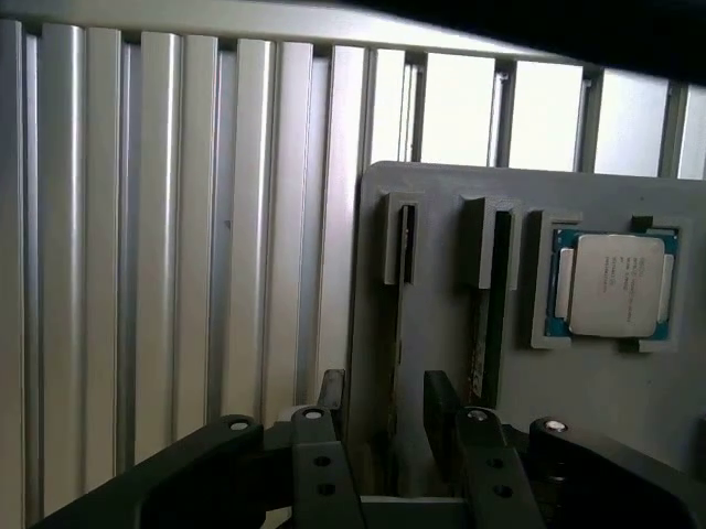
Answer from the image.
The distance between the lens and the holder is 8 inches.
The ram sits 7 inches from the camera.
In reality, the processor is 2 inches wide.
In the real scene, the greenish board at [482, 342] and the holder at [574, 386] are separated by 2 inches, point to point.
The processor at [612, 281] and the ram at [407, 245] sit about 3 inches from each other.
